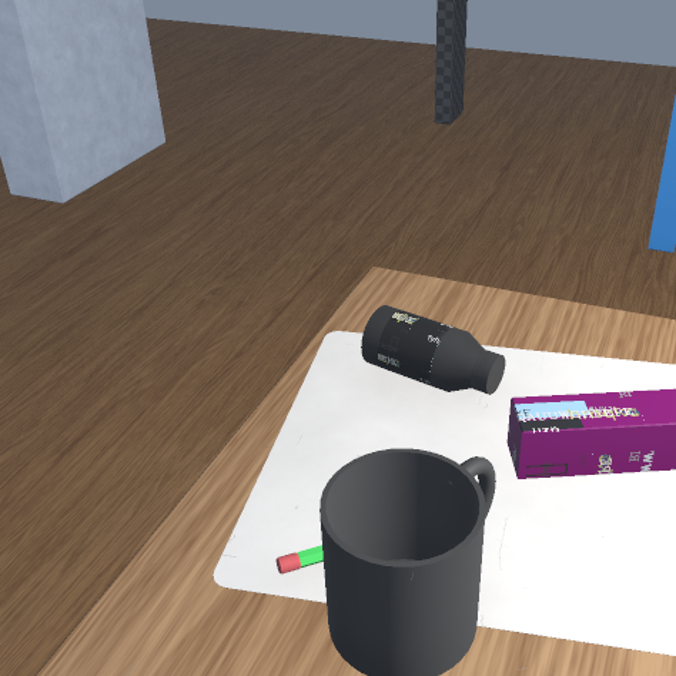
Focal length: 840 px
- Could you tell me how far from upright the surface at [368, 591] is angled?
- 0 degrees.
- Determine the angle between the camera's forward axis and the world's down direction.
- 57 degrees.
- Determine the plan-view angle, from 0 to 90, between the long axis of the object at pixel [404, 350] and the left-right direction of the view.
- 36 degrees.
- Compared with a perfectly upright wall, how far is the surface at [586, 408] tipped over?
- 90 degrees.
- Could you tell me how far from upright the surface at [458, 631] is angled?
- 0 degrees.
